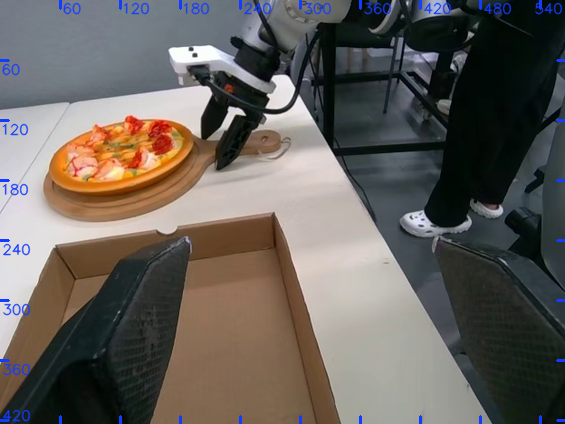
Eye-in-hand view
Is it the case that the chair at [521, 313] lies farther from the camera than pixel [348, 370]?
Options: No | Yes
No
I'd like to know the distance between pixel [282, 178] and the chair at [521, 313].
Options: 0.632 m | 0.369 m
0.369 m
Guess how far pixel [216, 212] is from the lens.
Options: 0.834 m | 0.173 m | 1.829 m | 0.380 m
0.380 m
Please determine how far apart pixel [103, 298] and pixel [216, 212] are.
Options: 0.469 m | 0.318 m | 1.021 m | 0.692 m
0.318 m
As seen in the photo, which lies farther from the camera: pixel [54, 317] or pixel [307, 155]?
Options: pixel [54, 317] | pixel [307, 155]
pixel [307, 155]
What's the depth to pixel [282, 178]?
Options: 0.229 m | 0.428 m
0.428 m
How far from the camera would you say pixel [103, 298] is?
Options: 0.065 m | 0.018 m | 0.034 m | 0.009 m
0.065 m
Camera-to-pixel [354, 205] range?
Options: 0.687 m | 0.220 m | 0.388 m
0.388 m
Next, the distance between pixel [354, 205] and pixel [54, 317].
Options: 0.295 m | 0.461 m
0.295 m
